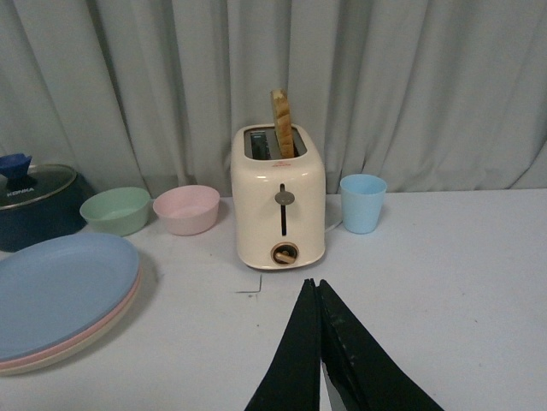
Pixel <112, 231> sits 58.9 centimeters from the camera.
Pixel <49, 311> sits 44.2 centimeters from the camera.
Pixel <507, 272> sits 49.4 centimeters from the camera.
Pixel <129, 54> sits 54.9 centimeters from the camera.
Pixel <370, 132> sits 61.1 centimeters from the camera.
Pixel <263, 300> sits 45.6 centimeters from the camera.
